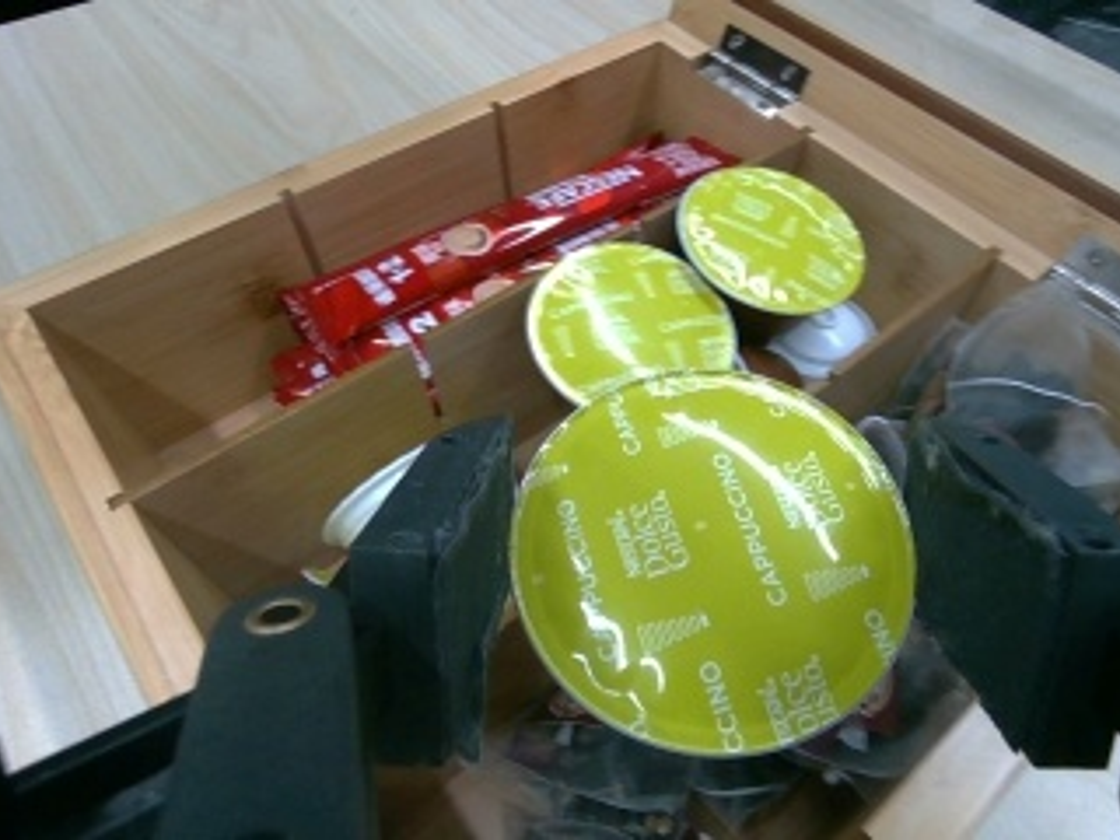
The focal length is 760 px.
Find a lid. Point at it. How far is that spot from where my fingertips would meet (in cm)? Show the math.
Where the fingertips would meet: pixel (702, 463), depth ≈ 11.2 cm
Lid: pixel (712, 537), depth ≈ 8.3 cm
Ahead = object depth - fingertip depth = 8.3 - 11.2 = -2.9 cm
Right of the fingertips ≈ -0.1 cm
Down from the fingertips ≈ 0.6 cm
Straight-line distance = √(ahead² + right² + down²) = √((-2.9)² + (-0.1)² + 0.6²) = 3.0 cm
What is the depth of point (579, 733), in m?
0.17
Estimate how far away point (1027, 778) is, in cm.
20.0
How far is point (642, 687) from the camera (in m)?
0.08
